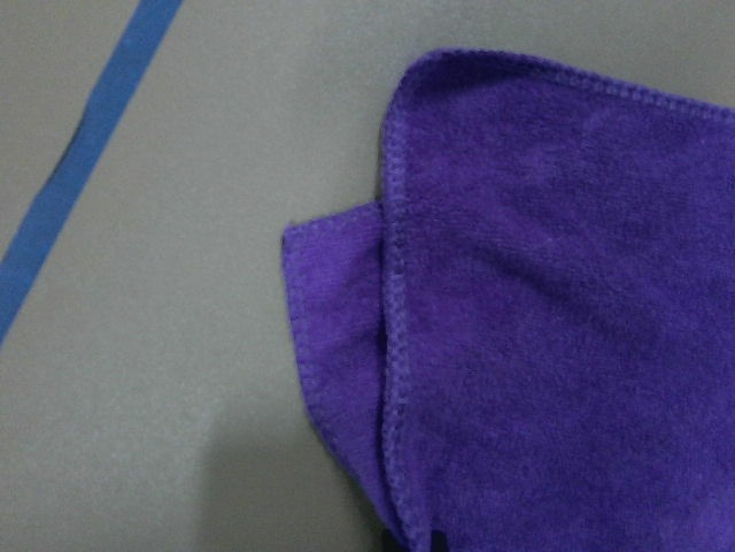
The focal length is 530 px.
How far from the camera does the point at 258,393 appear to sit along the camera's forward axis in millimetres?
149

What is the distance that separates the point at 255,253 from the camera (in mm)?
149

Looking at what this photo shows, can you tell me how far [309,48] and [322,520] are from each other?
134 mm

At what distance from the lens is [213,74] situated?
149mm

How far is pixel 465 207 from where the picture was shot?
15.2cm

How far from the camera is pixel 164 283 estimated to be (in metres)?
0.146

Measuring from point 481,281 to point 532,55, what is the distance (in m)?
0.067

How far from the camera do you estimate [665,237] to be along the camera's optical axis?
161mm

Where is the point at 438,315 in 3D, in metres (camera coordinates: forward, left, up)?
(0.153, -0.020, -0.012)

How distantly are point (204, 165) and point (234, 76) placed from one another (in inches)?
1.04

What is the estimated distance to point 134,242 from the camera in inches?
5.72

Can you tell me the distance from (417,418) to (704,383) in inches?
3.50

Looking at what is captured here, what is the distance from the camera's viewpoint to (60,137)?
0.143 meters

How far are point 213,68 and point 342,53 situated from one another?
0.121 feet

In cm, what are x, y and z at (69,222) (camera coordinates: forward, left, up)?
(14.3, 8.1, 1.4)

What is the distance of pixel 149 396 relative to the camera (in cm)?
14.5

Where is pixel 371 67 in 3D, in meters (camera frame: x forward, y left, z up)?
(0.154, -0.001, 0.060)

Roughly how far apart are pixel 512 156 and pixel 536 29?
0.133ft
